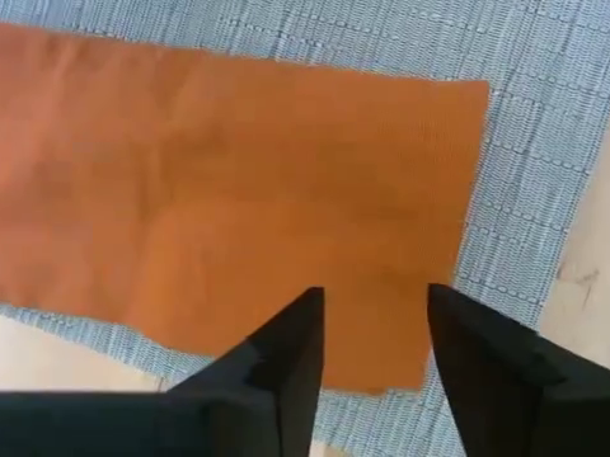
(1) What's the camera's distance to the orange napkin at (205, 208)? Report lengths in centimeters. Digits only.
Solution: 18.5
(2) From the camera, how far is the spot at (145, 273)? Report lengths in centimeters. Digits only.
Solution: 19.3
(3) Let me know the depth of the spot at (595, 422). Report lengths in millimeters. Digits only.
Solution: 44
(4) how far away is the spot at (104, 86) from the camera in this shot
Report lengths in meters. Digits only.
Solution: 0.193
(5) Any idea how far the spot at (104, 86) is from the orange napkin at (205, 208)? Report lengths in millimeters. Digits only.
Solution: 72
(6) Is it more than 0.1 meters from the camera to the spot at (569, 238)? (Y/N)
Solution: Y
